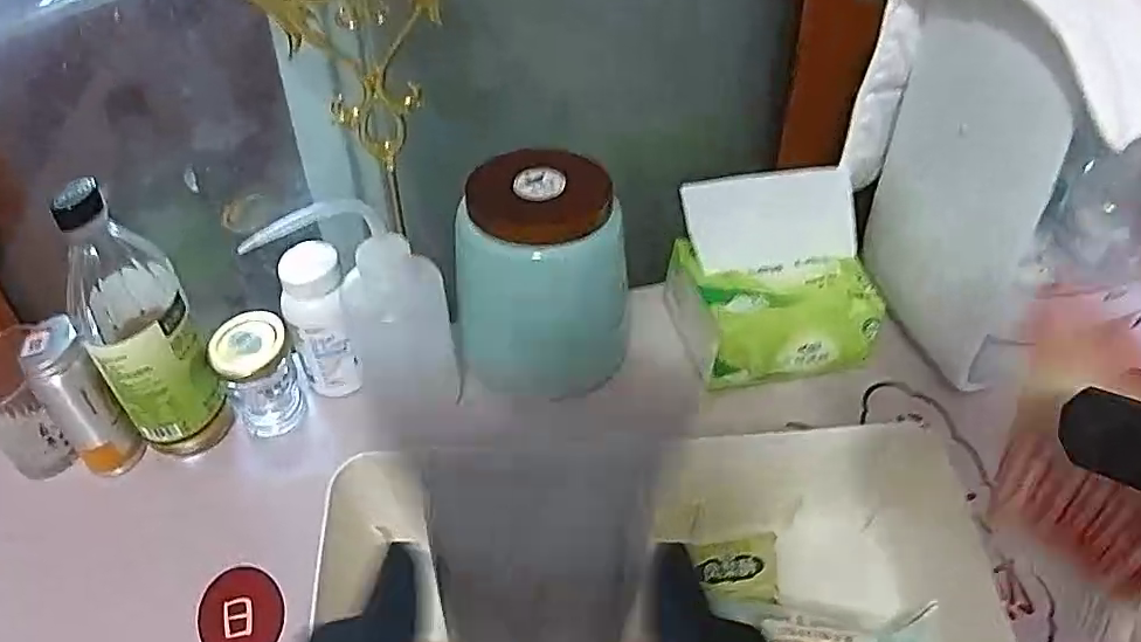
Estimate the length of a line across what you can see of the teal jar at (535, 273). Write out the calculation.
Actual size ≈ 10.1 cm
Edges: (457, 276), (627, 271)
Size in pixels = √((627 - 457)² + (276 - 271)²) = 170 px
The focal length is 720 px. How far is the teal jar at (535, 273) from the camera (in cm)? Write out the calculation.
Distance from the camera = focal length · actual size / size in pixels = 720 · 10.1 / 170 = 42.8 cm
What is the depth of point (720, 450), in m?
0.34
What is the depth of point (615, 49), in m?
0.43
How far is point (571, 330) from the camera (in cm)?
42.7
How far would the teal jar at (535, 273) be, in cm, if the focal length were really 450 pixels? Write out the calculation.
Distance from the camera = focal length · actual size / size in pixels = 450 · 10.1 / 170 = 26.7 cm
